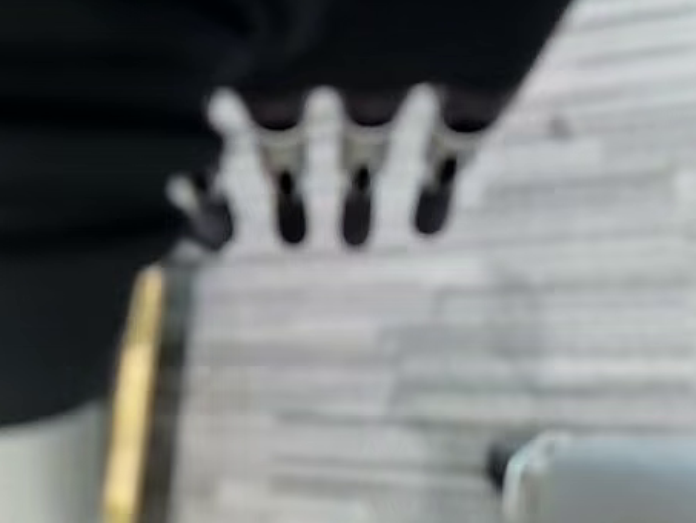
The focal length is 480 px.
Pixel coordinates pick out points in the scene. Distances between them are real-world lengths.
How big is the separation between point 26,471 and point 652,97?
0.693 meters

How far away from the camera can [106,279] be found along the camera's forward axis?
76 millimetres

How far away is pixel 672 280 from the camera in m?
0.514

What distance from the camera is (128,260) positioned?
7.6 cm

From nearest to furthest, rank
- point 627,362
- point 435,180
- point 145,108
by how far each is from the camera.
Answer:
1. point 145,108
2. point 435,180
3. point 627,362

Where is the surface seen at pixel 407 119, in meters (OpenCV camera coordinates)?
(0.079, -0.187, 0.675)

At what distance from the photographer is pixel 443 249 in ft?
1.957

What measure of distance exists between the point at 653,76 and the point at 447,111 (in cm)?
62.3

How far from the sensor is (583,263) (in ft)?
1.792

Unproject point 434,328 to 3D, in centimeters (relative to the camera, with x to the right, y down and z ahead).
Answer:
(10.0, 7.9, 56.4)

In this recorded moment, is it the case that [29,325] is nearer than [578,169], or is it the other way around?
[29,325]

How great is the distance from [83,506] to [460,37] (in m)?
0.132

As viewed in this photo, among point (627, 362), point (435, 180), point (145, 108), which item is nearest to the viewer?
point (145, 108)

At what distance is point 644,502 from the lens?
168 millimetres

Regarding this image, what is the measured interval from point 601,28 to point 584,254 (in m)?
0.303

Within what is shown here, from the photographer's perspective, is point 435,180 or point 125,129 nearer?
point 125,129

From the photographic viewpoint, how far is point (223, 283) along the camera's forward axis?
2.136 feet

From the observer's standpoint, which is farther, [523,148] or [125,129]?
[523,148]

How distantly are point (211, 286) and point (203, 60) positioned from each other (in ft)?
2.022

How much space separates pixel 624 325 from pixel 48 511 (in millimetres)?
542

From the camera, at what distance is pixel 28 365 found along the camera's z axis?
7.8 cm

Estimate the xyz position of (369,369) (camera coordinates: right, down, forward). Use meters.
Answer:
(0.025, 0.128, 0.564)

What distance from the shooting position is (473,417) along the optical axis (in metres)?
0.516
